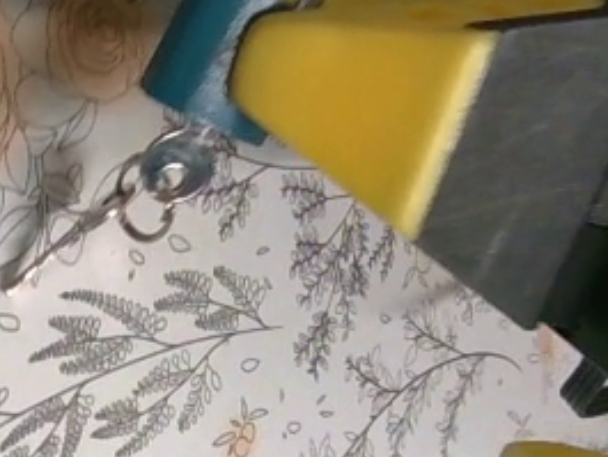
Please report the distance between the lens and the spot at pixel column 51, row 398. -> Roughly 0.167 meters
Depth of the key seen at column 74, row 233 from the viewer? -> Roughly 0.173 meters
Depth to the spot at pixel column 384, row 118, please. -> Roughly 0.137 meters
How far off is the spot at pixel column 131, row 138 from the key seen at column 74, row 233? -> Roughly 0.025 meters
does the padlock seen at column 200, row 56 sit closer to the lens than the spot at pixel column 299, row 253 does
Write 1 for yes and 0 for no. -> 1
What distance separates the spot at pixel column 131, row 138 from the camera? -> Roughly 0.186 meters
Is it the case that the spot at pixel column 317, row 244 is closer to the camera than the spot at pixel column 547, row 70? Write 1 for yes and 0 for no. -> 0
